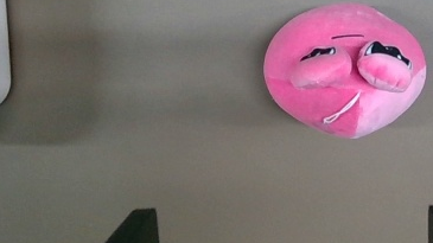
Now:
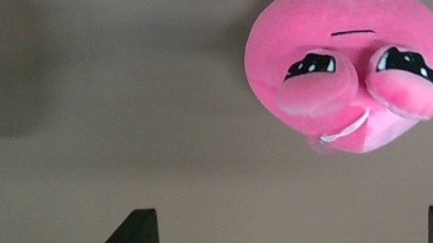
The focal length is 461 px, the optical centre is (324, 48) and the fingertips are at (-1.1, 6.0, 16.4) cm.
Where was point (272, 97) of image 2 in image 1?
[285, 89]
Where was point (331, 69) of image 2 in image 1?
[332, 53]
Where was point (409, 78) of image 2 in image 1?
[389, 59]
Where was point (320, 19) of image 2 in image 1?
[324, 28]
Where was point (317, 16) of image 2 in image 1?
[321, 25]
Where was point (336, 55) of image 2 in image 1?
[335, 47]
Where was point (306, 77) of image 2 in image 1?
[313, 58]
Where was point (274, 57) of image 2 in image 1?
[288, 57]
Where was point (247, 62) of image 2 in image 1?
[266, 66]
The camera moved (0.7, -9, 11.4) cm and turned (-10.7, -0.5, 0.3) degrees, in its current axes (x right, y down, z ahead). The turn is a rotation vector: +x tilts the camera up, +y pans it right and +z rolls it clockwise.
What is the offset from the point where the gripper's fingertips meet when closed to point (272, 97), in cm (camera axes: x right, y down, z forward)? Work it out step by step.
Same point in image 1: (285, 89)
Lens distortion: small
Corrected for the turn = (285, 89) rotated by (10.7, 0.5, -0.3) degrees = (289, 3)
Shift in y = 3 - 97 = -94 px
Pixels from centre = 3 - 48 = -45 px
Depth = (focal length * move down - pixels from centre * move ahead) / shift = (461 * (-9) - (-45) * 11.4) / (-94) = (-4149 - (-513)) / (-94) = -3636 / (-94) = 38.7 cm
Right of the camera = (x - centre x) * depth / focal length = (272 - 324) * 38.7 / 461 = -4.4 cm
Down from the camera = (y - centre y) * depth / focal length = (97 - 48) * 38.7 / 461 = 4.1 cm
From the fingertips = (right, down, depth) - fingertips = (-4.4, 4.1, 38.7) - (-1.1, 6.0, 16.4) = (-3.3, -1.9, 22.3) cm
Between the fingers? no
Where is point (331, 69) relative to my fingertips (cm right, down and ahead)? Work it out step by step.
Same point in image 1: (332, 53)
Lens distortion: small
Corrected for the turn = (332, 53) rotated by (10.7, 0.5, -0.3) degrees = (336, -34)
Shift in y = -34 - 69 = -103 px
Pixels from centre = -34 - 48 = -82 px
Depth = (focal length * move down - pixels from centre * move ahead) / shift = (461 * (-9) - (-82) * 11.4) / (-103) = (-4149 - (-934.8)) / (-103) = -3214.2 / (-103) = 31.2 cm
Right of the camera = (x - centre x) * depth / focal length = (331 - 324) * 31.2 / 461 = 0.5 cm
Down from the camera = (y - centre y) * depth / focal length = (69 - 48) * 31.2 / 461 = 1.4 cm
From the fingertips = (right, down, depth) - fingertips = (0.5, 1.4, 31.2) - (-1.1, 6.0, 16.4) = (1.6, -4.6, 14.8) cm
Between the fingers? no
